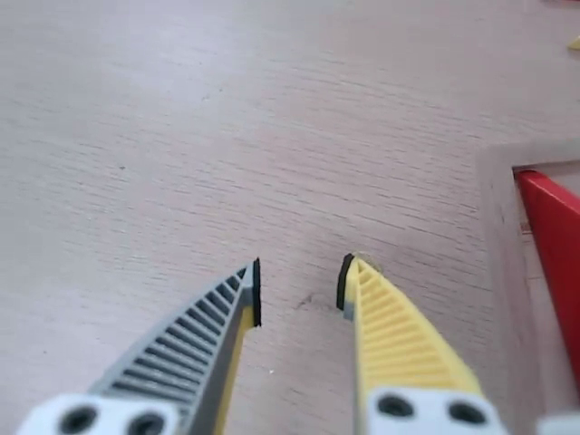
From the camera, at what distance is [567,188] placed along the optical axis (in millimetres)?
165

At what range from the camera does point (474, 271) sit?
6.42 inches

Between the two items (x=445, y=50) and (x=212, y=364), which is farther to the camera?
(x=445, y=50)

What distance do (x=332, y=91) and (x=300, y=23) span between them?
0.108 ft

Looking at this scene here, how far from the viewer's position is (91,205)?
0.169 meters

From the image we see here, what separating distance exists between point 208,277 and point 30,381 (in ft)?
0.265

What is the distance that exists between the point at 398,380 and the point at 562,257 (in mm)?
107

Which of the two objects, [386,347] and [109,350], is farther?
[109,350]

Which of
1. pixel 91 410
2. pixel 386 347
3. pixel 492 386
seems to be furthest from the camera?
pixel 492 386

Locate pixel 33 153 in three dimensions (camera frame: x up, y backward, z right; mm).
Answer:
(24, -172, -102)

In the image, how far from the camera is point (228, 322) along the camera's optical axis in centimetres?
10.0

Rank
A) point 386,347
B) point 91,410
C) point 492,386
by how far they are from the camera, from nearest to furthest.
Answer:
point 91,410 < point 386,347 < point 492,386

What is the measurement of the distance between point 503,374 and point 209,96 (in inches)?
6.31

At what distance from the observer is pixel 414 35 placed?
0.174m

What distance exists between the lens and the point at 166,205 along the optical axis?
16.9 cm

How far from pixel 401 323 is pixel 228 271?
8.2cm

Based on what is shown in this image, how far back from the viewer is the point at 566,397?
0.157 meters

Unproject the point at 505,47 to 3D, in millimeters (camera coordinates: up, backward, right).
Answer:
(69, -173, 94)

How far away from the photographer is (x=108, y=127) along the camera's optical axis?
173 millimetres

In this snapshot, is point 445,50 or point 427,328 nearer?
point 427,328

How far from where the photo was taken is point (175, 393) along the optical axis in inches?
3.07

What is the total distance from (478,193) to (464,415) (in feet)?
0.367

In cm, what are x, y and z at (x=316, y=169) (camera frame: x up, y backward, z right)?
(1.7, -16.9, 1.5)
